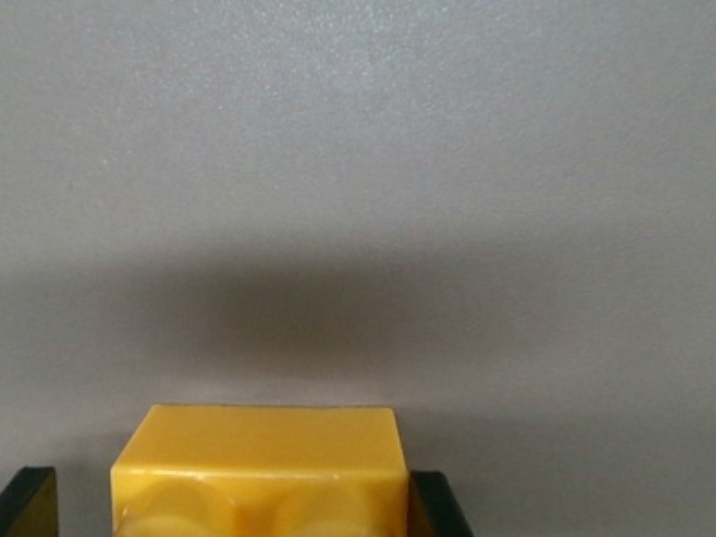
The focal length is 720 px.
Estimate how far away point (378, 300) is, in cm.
17.6
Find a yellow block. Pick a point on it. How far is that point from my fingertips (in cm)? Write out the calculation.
Where the fingertips would meet: pixel (233, 496), depth: about 16.4 cm
Yellow block: pixel (245, 504), depth: about 14.6 cm
Ahead = object depth - fingertip depth = 14.6 - 16.4 = -1.8 cm
Right of the fingertips: about 0.4 cm
Down from the fingertips: about -0.5 cm
Total distance = sqrt(ahead^2 + right^2 + down^2) = sqrt((-1.8)^2 + 0.4^2 + (-0.5)^2) = 1.9 cm
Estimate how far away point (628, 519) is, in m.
0.178
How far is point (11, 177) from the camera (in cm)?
17.7
